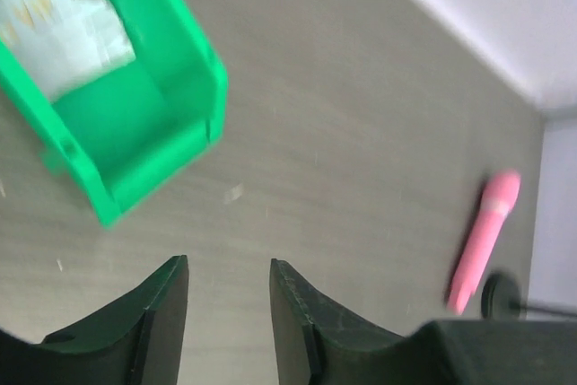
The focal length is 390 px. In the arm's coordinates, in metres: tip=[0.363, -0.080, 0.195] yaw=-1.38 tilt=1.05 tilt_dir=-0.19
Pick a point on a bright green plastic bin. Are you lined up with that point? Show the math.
Bright green plastic bin: at (129, 126)
Going straight down, the gripper lands at: (101, 250)
Error right in the image ≈ 0.018 m
Error up in the image ≈ 0.097 m
Image right, in the arm's axes = (cos(yaw), sin(yaw)) = (cos(-1.38), sin(-1.38)) = (0.190, -0.982)
Image up, in the arm's axes = (-sin(yaw), cos(yaw)) = (0.982, 0.190)
Move = error right · image right + error up · image up = 0.018 · (0.190, -0.982) + 0.097 · (0.982, 0.190) = (0.099, 0.001) m
Target = tip + move = (0.363, -0.080) + (0.099, 0.001) = (0.462, -0.079) m
Length of the move = √(0.099² + 0.001²) = 0.099 m
Lined up (within 0.02 m)? 0.099 ≥ 0.02, so no
